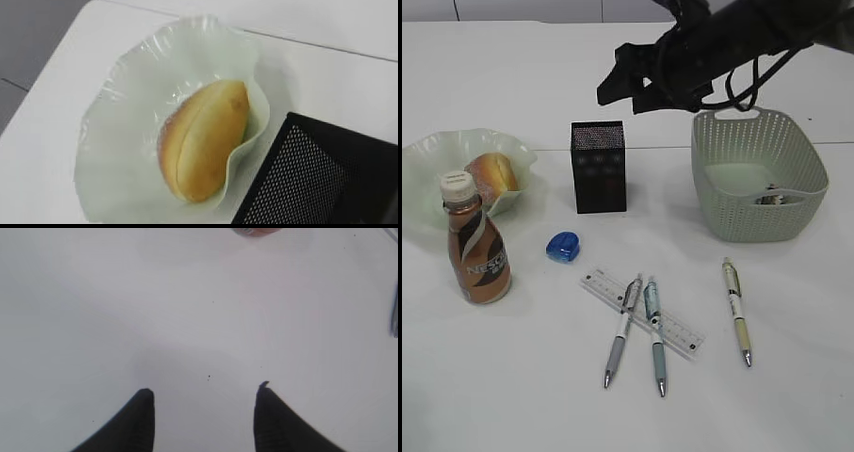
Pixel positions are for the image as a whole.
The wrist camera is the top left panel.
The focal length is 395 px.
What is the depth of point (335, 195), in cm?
27.9
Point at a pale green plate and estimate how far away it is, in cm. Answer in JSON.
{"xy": [120, 161], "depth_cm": 40.8}
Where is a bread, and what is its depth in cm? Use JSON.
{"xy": [201, 141], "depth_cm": 30.3}
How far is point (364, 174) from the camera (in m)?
0.253
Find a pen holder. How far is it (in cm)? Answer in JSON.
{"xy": [321, 194], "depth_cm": 26.4}
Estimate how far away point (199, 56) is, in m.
0.395
